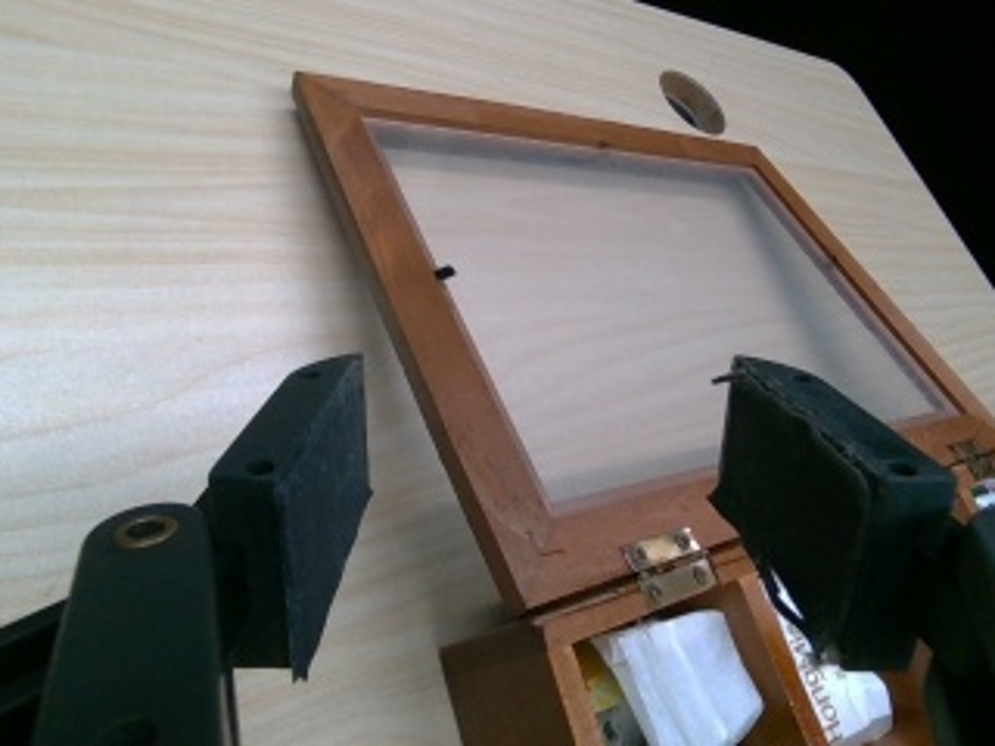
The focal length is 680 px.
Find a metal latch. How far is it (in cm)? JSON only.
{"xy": [666, 557], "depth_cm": 16.6}
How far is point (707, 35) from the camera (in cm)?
45.1
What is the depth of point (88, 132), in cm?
19.9
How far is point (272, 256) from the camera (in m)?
0.21
